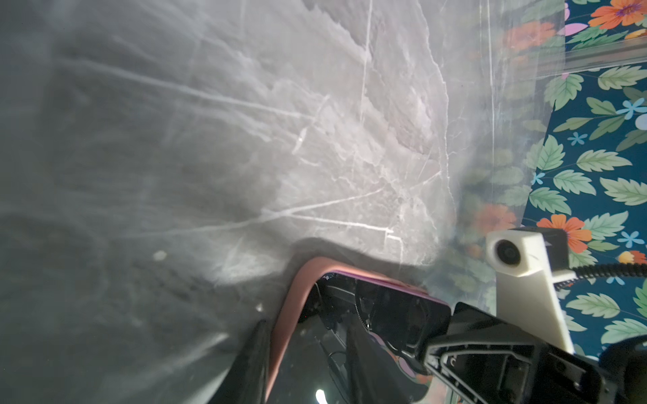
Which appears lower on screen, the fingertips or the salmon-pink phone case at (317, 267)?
the fingertips
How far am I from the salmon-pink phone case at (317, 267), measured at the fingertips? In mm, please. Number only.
26
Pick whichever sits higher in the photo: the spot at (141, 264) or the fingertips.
the spot at (141, 264)
